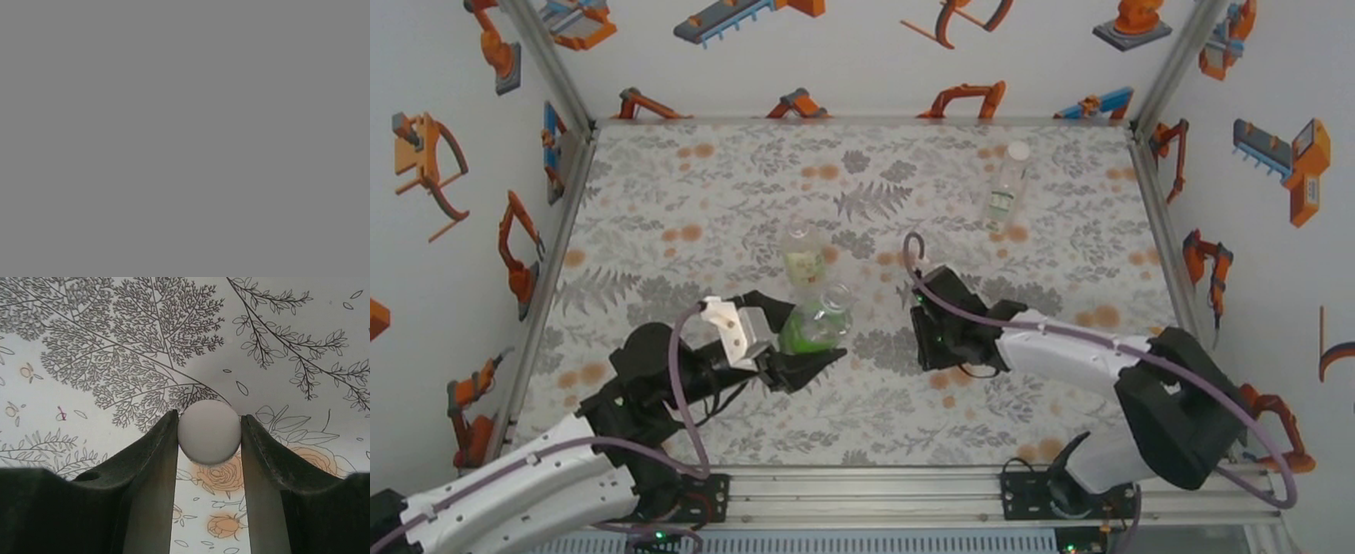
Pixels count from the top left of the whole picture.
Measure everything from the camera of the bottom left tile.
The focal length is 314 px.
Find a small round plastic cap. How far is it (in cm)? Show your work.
Location: (210, 431)
Opposite edges: (209, 400), (209, 465)
Apparent size = 465 − 400 = 65 px
True size ≈ 2.8 cm
Depth = focal length × true size ÷ apparent size = 314 × 2.8 ÷ 65 = 13.5 cm
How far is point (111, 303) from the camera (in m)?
0.144
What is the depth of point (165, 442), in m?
0.105
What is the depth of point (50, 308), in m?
0.148
